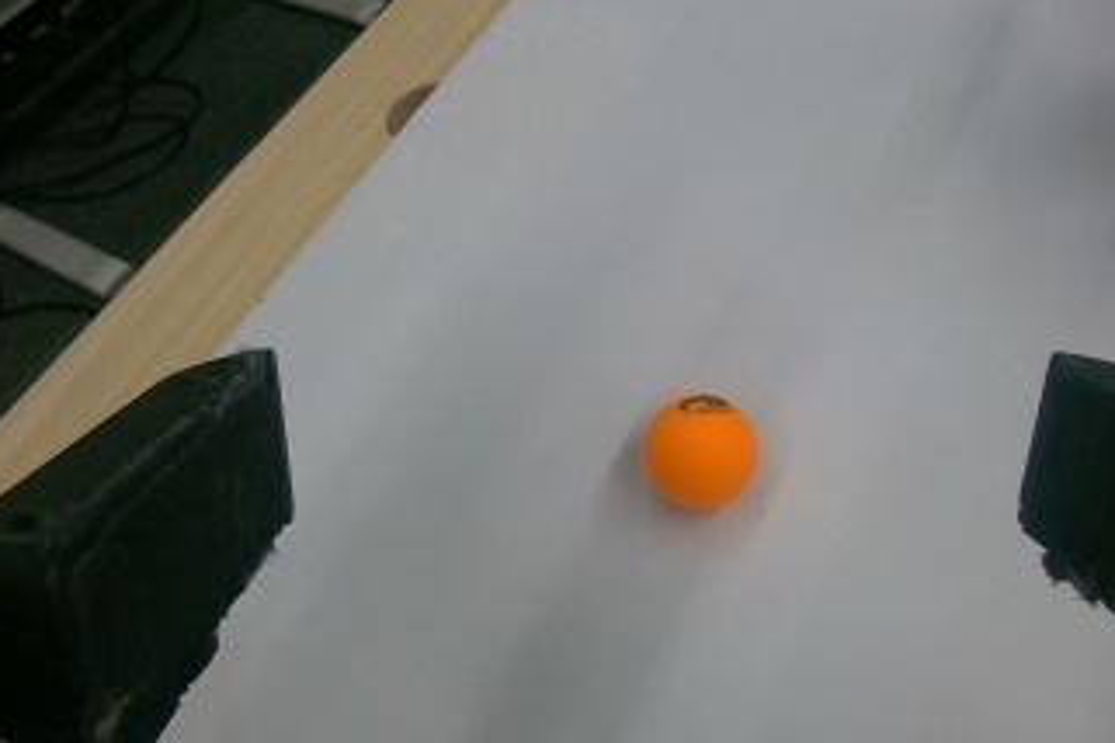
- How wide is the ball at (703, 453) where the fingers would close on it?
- Approximately 0.040 metres.
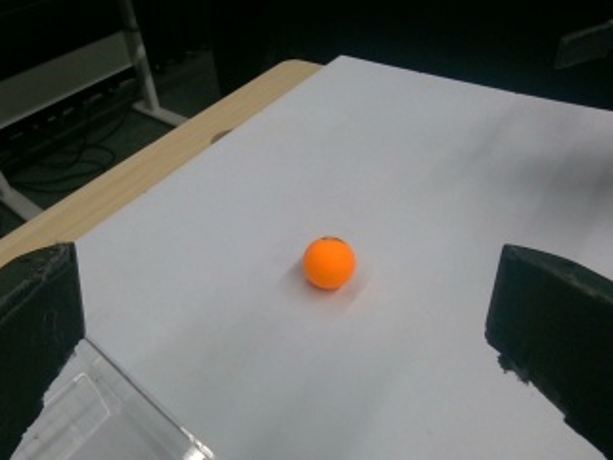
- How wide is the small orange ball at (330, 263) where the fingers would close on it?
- Approximately 0.040 metres.
